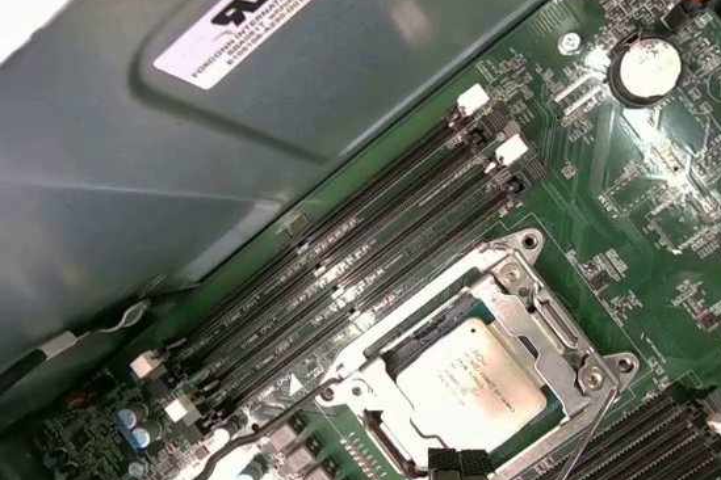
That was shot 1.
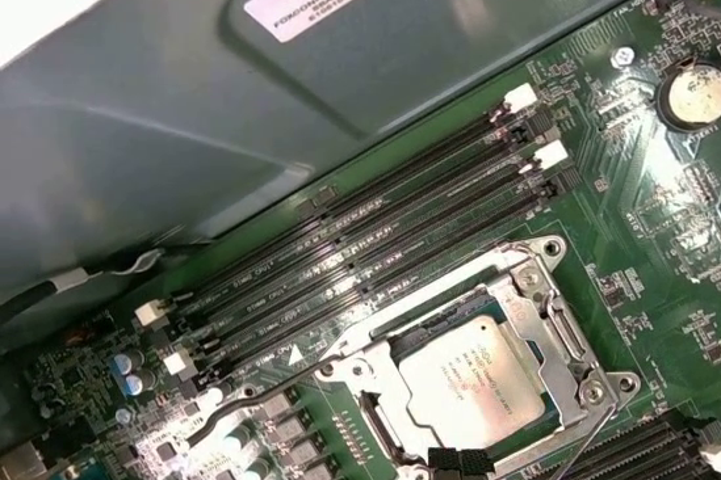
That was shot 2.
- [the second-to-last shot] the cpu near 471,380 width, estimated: 1.6 in
